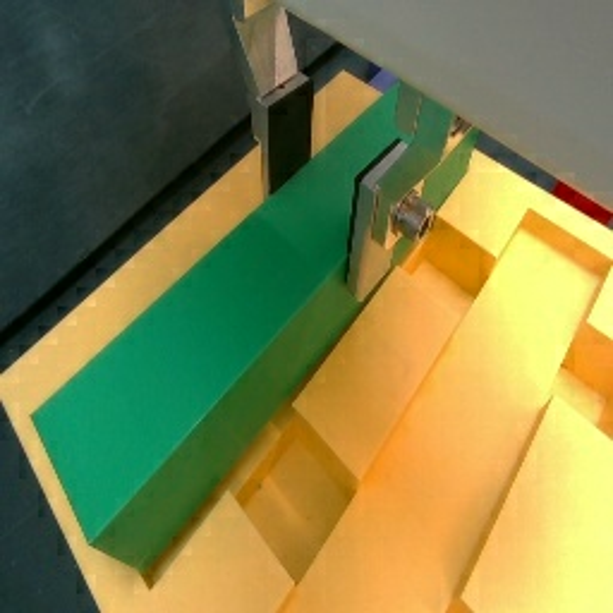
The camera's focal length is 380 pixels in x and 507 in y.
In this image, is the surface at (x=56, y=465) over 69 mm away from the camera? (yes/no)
Yes

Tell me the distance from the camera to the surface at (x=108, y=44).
250 mm

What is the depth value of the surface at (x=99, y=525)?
92 mm

